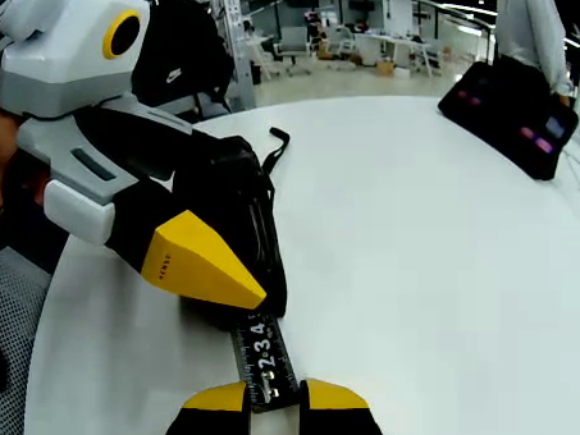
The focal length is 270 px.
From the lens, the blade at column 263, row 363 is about 10.7 centimetres away.
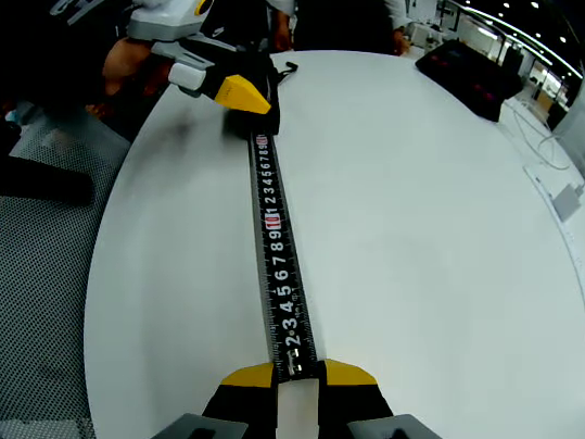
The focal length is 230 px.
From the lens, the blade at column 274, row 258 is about 13.4 centimetres away.
